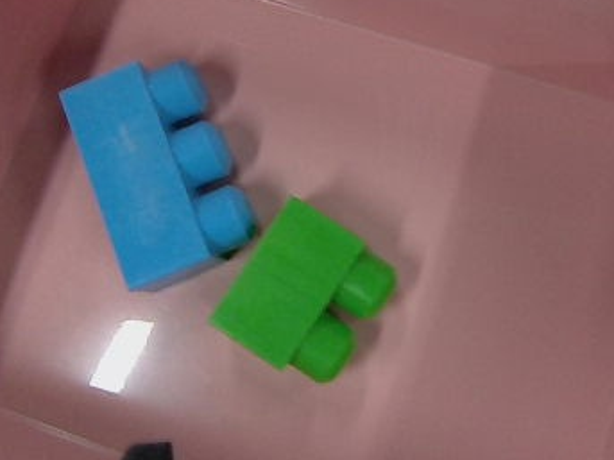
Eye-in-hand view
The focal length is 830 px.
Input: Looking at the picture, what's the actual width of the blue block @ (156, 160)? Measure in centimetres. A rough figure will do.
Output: 6 centimetres
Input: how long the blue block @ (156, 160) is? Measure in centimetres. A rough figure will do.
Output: 10 centimetres
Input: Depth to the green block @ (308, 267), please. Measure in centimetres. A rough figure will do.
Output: 35 centimetres
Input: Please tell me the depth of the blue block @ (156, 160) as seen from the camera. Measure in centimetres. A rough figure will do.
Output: 36 centimetres
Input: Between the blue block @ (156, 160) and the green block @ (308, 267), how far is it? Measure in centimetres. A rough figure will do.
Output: 8 centimetres
